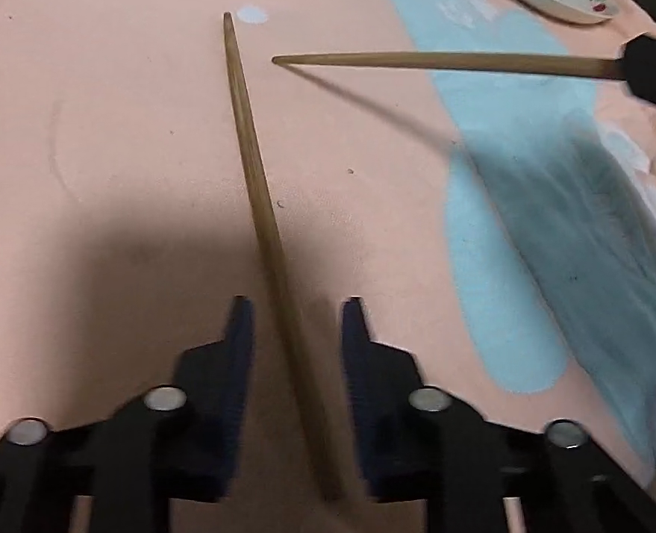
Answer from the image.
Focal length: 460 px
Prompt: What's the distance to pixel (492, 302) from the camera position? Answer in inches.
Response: 6.7

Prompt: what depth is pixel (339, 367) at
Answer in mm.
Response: 141

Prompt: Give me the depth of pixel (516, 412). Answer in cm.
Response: 14.8

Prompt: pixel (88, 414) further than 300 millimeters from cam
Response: no

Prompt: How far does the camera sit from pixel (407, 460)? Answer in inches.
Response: 2.9

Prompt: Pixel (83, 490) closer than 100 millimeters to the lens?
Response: yes

